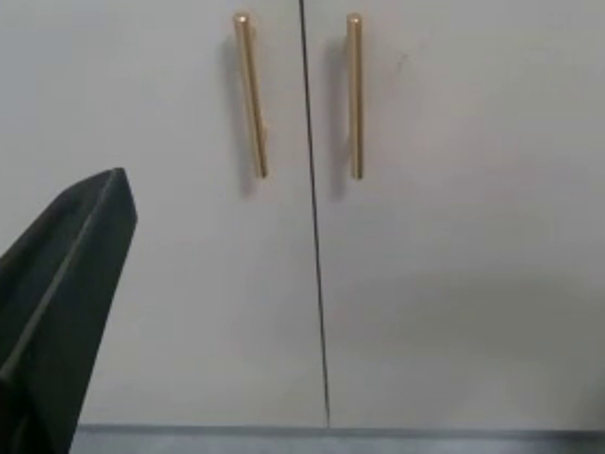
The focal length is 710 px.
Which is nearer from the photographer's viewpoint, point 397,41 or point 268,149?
point 397,41

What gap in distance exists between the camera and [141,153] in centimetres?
62.3

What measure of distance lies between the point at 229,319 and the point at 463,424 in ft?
1.22

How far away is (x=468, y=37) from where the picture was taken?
525 millimetres

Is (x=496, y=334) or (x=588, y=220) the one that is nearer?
(x=588, y=220)

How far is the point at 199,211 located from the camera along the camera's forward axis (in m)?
0.67

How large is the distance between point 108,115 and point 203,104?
8.1cm

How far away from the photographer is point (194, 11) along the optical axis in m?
0.52

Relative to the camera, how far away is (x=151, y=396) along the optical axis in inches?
35.82

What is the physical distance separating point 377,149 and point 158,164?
0.19 metres

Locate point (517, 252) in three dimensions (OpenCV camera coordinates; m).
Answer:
(0.215, 0.025, 0.691)

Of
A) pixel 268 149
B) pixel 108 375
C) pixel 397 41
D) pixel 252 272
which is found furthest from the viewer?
pixel 108 375

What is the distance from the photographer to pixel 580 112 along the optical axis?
568 mm

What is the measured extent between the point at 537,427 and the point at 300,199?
51.6 cm

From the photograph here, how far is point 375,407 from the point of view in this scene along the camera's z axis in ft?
3.00

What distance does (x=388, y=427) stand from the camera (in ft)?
3.12

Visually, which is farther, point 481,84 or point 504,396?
point 504,396

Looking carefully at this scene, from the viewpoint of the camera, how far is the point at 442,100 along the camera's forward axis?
567mm

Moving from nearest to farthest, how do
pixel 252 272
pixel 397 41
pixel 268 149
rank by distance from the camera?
pixel 397 41 → pixel 268 149 → pixel 252 272

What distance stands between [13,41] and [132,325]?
0.36m

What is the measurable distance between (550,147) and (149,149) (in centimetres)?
34.7

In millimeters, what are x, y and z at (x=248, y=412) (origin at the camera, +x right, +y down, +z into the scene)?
(-69, 242, 932)

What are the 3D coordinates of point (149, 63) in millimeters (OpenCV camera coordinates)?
(-118, -128, 556)
